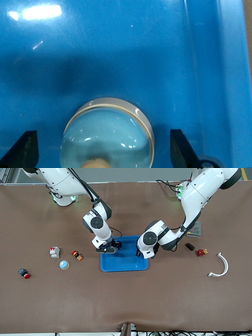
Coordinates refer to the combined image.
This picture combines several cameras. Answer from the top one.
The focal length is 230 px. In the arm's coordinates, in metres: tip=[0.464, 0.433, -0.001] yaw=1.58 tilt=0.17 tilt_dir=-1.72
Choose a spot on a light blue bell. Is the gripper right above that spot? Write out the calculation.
Light blue bell: pixel (107, 146)
Where the gripper would land: (103, 133)
Offset right in the picture ≈ 0.009 m
Offset up in the picture ≈ 0.005 m (as if seen from straight overhead; perspective puts the point's pixel below the landing spot)
Picture right, in the arm's axes = (cos(yaw), sin(yaw)) = (cos(1.58), sin(1.58)) = (-0.009, 1.000)
Picture up, in the arm's axes = (-sin(yaw), cos(yaw)) = (-1.000, -0.009)
Move = offset right · picture right + offset up · picture up = 0.009 · (-0.009, 1.000) + 0.005 · (-1.000, -0.009) = (-0.005, 0.009) m
Target = tip + move = (0.464, 0.433) + (-0.005, 0.009) = (0.459, 0.442) m
Distance to move = √((-0.005)² + 0.009²) = 0.010 m
Lined up (within 0.02 m)? 0.010 < 0.02, so yes
